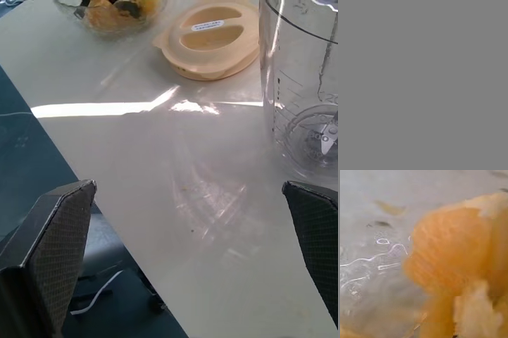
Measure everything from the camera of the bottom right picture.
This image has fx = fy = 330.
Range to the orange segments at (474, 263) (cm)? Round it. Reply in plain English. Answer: Approximately 7cm.
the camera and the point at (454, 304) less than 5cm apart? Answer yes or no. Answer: No.
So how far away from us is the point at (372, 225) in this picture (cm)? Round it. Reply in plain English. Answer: Around 12cm.
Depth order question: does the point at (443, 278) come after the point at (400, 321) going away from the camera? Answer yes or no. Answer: No.
